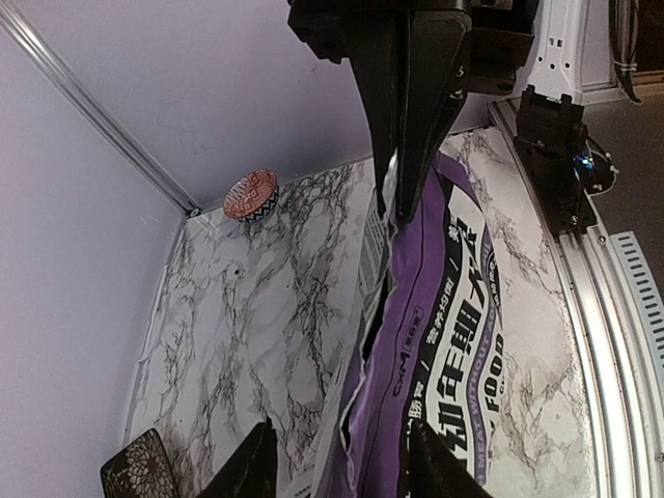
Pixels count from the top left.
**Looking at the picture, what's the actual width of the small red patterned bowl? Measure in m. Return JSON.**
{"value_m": 0.112}

